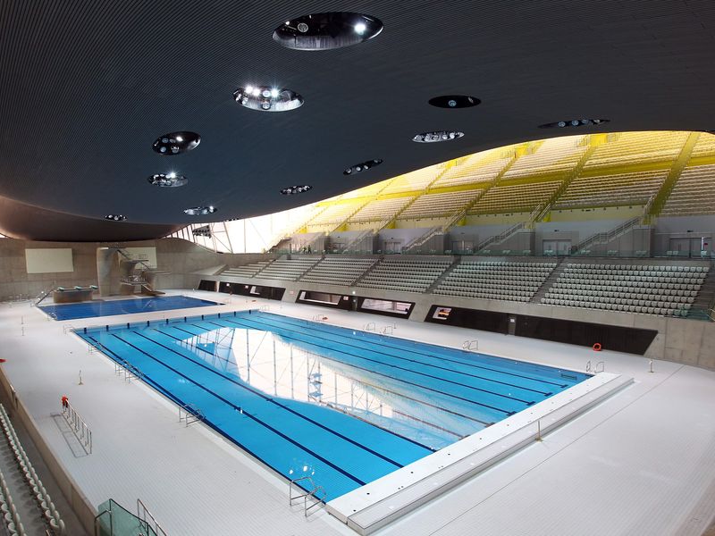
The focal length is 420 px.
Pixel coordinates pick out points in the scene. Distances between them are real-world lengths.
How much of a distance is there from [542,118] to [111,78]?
815cm

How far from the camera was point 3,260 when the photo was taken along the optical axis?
2475cm

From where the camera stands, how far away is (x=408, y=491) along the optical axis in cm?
506

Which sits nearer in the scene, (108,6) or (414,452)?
(108,6)

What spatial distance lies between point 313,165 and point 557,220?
12.5m

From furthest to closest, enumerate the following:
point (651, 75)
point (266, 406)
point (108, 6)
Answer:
point (266, 406), point (651, 75), point (108, 6)

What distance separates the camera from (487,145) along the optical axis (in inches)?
490

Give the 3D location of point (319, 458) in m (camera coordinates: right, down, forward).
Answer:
(-0.60, 3.00, 6.56)

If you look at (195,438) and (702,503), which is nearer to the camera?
(702,503)

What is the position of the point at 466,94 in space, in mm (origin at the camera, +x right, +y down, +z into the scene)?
(1929, -3087, 7402)

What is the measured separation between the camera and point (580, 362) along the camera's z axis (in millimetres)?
11208

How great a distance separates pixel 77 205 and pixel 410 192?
21.8 metres

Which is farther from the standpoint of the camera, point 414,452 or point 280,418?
point 280,418

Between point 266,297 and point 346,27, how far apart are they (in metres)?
22.1

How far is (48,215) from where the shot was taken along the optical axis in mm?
21617

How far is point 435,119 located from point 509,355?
7086mm

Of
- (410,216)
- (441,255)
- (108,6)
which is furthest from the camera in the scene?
(410,216)

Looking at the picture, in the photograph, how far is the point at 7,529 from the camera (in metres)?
3.80

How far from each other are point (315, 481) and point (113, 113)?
263 inches

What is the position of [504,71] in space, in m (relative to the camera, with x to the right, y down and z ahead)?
(2.27, -3.03, 6.43)

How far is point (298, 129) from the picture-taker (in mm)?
8990

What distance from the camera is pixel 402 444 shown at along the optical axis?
23.1 feet

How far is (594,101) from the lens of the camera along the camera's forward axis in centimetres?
758
